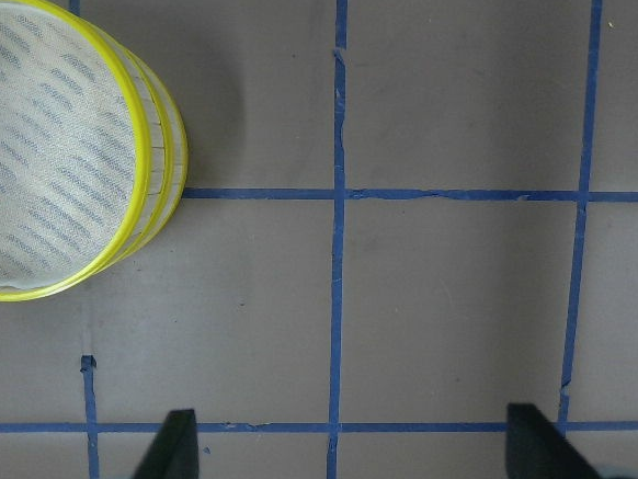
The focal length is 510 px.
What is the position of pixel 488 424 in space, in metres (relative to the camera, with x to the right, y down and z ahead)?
(0.173, 0.190, 0.527)

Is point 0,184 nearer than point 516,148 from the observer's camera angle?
Yes

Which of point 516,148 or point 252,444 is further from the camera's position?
point 252,444

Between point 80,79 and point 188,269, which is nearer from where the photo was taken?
point 80,79

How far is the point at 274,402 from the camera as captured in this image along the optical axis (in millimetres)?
515

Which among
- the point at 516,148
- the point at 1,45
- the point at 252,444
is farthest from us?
the point at 252,444

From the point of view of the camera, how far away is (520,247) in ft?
1.639

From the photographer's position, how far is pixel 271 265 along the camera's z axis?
1.621 feet

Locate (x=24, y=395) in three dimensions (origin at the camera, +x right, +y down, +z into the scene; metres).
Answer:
(-0.294, 0.156, 0.505)

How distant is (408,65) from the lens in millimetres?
470

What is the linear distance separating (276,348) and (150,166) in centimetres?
22.7

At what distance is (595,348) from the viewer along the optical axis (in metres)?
0.519

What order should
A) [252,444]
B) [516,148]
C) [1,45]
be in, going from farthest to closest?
1. [252,444]
2. [516,148]
3. [1,45]

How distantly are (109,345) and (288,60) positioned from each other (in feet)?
1.066

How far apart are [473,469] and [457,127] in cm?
35.0

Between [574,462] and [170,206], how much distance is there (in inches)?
15.45

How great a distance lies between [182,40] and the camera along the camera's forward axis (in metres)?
0.459

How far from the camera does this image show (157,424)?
51.4 cm

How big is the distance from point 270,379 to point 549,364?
282 mm

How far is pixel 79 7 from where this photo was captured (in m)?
0.451

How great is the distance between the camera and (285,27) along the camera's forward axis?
461mm

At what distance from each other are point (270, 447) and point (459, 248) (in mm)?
278

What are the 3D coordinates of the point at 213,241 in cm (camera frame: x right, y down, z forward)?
(-10.2, 0.2, 48.8)
